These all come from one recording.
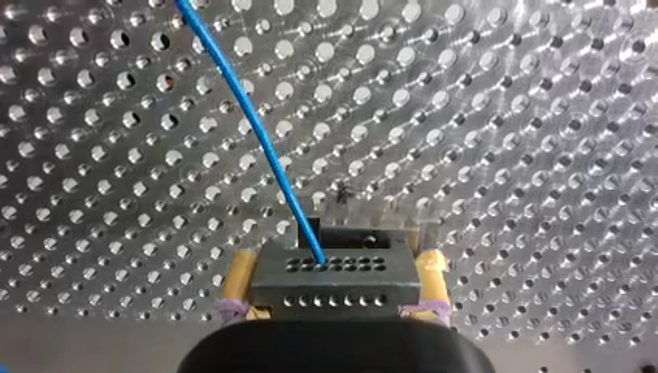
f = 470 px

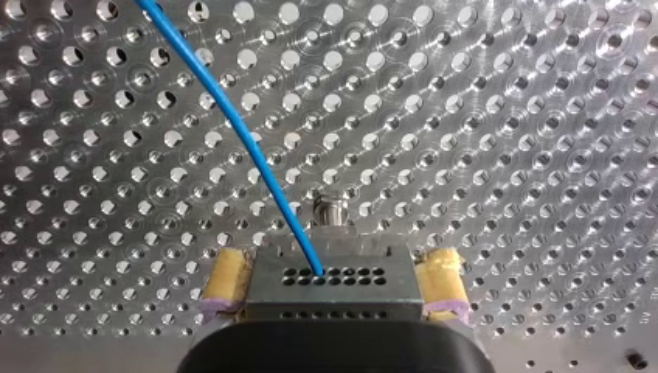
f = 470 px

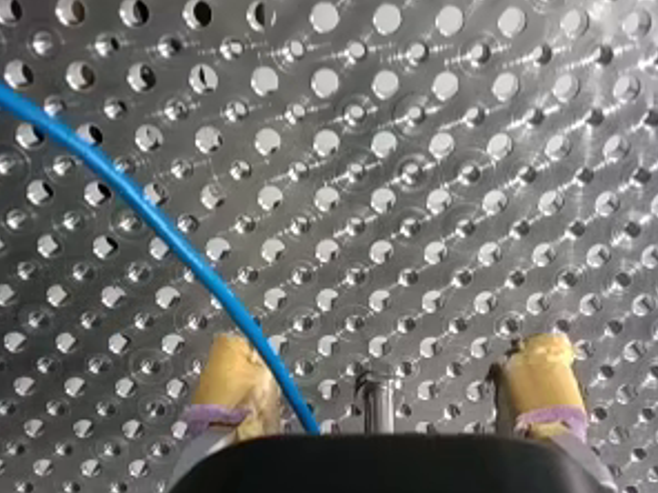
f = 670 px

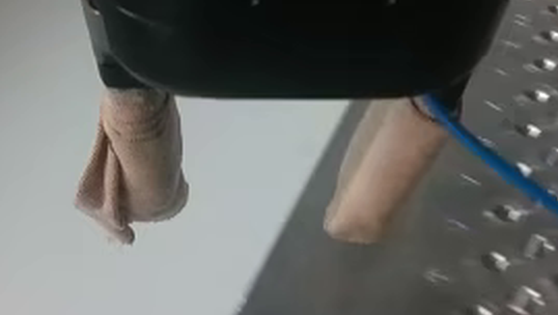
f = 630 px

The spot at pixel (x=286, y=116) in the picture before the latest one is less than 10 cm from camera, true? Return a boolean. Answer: False
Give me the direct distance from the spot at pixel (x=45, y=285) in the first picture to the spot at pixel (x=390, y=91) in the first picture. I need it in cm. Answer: 24.3 cm
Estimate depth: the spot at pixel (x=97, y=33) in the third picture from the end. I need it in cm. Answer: 21.0 cm
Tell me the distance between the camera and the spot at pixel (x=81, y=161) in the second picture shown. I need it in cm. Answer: 23.9 cm
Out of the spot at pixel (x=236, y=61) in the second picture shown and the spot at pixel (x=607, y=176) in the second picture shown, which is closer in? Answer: The spot at pixel (x=236, y=61) in the second picture shown
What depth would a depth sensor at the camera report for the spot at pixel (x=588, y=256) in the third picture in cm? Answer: 24.1 cm
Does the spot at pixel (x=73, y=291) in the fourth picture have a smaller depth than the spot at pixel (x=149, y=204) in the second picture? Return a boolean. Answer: True
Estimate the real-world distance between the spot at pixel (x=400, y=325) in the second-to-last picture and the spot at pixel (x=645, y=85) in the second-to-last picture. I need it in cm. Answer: 12.1 cm
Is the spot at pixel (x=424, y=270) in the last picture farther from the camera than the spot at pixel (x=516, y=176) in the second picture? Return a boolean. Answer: False
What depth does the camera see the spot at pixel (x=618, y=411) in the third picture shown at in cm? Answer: 26.4 cm
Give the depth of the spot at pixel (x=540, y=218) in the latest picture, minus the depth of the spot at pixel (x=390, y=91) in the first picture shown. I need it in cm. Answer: -3.4 cm
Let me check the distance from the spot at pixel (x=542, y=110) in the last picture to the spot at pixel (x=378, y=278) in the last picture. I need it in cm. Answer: 9.6 cm
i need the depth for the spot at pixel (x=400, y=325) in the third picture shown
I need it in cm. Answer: 25.7 cm
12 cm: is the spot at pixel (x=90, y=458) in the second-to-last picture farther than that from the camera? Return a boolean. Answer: True
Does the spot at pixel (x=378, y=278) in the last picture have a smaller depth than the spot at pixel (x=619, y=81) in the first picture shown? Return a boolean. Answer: True
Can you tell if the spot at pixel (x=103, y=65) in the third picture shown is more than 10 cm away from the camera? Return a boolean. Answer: True
